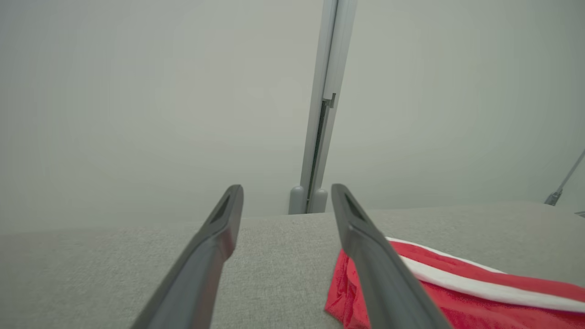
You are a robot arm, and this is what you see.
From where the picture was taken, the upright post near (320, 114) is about 57.3 cm away.
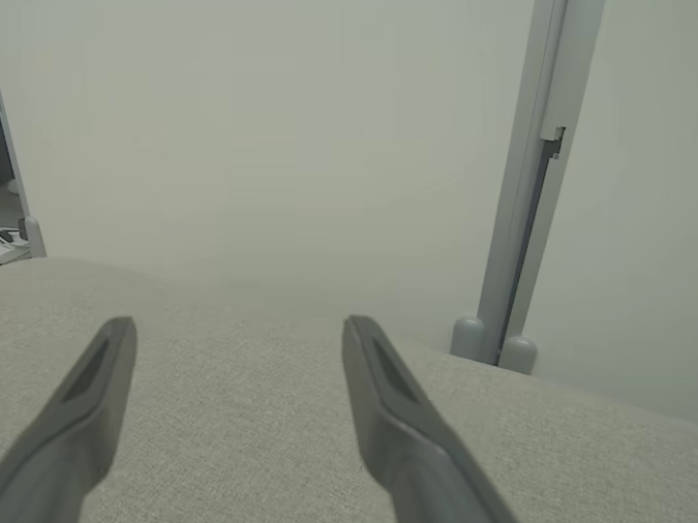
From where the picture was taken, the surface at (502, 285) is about 73.2 cm away.
